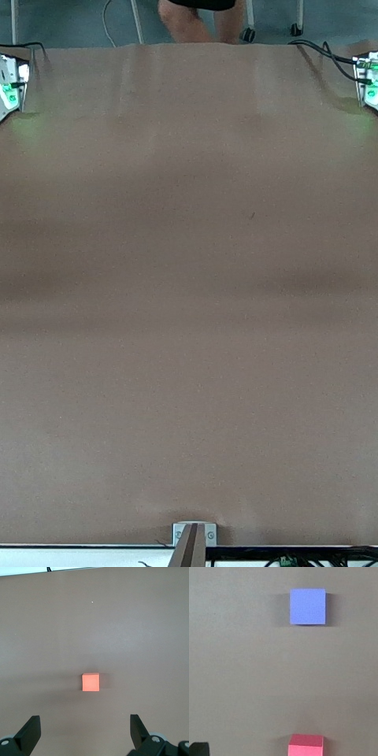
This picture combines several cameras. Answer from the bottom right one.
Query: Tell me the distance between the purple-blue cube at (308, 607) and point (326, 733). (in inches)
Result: roughly 9.7 in
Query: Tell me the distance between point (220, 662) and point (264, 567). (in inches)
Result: roughly 7.9 in
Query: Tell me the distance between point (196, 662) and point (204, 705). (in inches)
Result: roughly 3.3 in
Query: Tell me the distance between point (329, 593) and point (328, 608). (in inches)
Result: roughly 1.1 in
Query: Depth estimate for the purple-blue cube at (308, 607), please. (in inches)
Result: Close to 21.9 in.
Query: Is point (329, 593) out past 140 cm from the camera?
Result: No.
